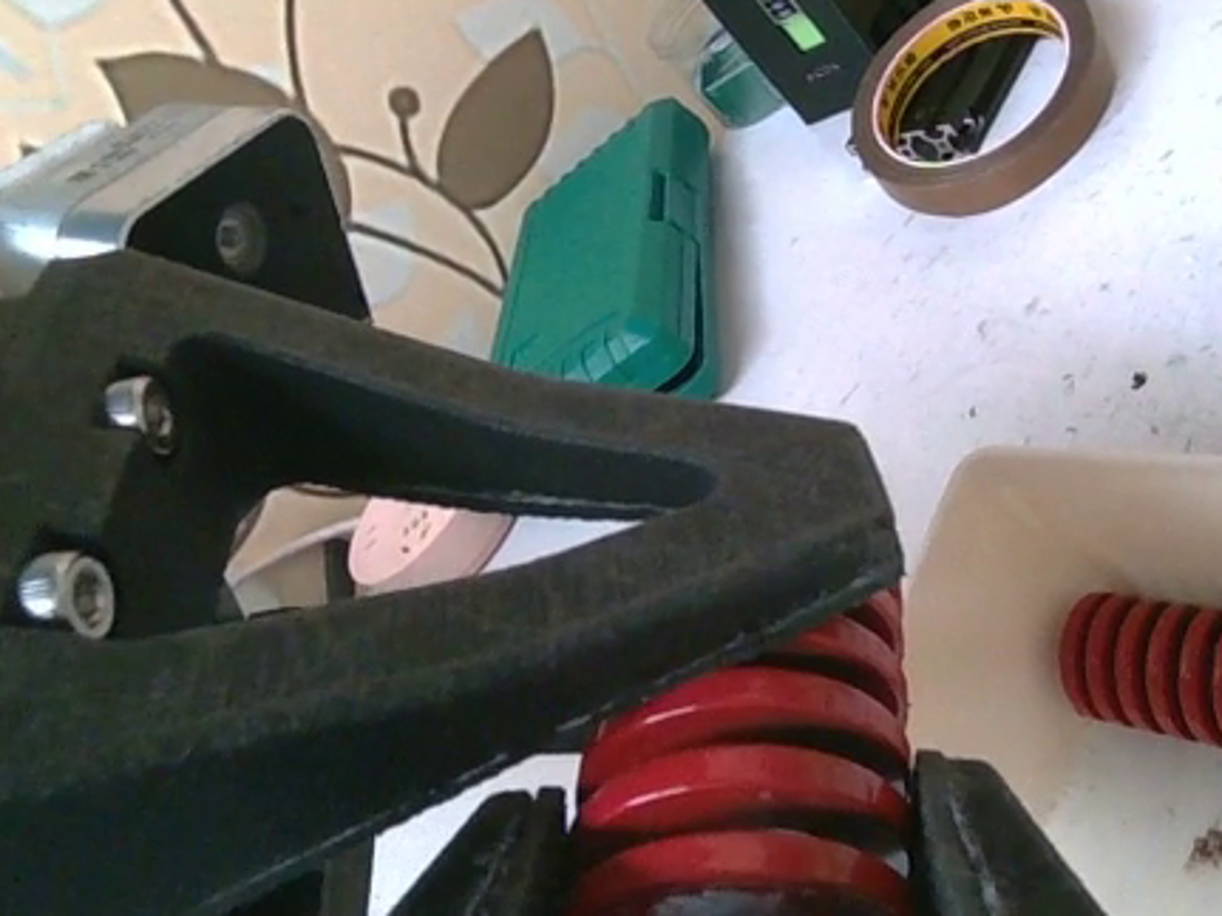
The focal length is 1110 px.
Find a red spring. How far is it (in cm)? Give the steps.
Pixel: (1209, 676)
Endpoints: (1187, 737), (1216, 610)
Size in the image = √((1216 − 1187)² + (737 − 610)²) = 130 px
Actual size ≈ 2.7 cm
Distance from the camera = focal length × actual size / size in the image = 1110 × 2.7 / 130 = 23.1 cm
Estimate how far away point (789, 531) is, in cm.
9.6
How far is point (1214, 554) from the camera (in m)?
0.23
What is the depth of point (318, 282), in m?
0.16
